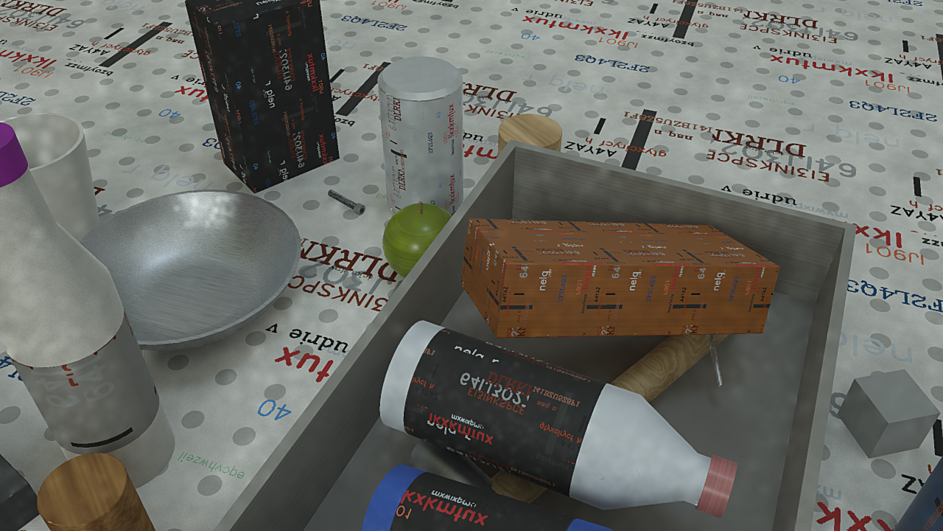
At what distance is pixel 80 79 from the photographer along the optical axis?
2.824 ft

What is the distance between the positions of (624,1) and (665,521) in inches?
28.76

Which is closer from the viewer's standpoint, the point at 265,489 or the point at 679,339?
the point at 265,489

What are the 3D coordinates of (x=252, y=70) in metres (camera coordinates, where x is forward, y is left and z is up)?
(0.643, 0.175, 0.156)

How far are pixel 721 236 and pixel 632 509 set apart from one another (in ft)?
0.648

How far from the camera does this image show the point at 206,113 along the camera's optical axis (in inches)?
31.86

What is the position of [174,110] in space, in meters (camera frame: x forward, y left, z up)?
(0.814, 0.300, 0.157)

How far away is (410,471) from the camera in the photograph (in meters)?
0.419

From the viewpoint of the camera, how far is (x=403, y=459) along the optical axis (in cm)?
49.9

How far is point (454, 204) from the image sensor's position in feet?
2.229

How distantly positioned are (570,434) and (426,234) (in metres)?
0.220

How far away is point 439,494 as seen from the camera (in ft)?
1.315

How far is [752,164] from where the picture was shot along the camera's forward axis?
74.6 centimetres

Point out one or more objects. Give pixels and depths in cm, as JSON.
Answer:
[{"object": "bolt", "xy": [348, 203], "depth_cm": 68.9}, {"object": "bottle", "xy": [545, 424], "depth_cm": 42.1}]

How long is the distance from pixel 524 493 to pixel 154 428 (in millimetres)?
222

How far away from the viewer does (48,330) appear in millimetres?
393

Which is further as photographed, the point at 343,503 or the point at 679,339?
the point at 679,339

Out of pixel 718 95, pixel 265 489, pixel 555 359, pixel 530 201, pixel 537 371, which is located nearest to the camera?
pixel 265 489
